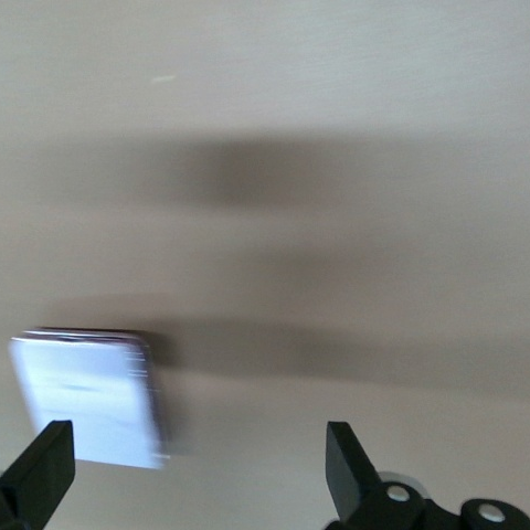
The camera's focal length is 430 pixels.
(1) What's the approach-axis offset to the phone from the fingertips? Use a full sentence.
Solution: Depth-wise, along the approach, the phone lies in front of the fingers by 7 centimeters.
(2) Does the phone lie on the left-hand or right-hand side of the gripper? Use a full sentence.
Solution: In the photo, the phone is found to the left of the gripper.
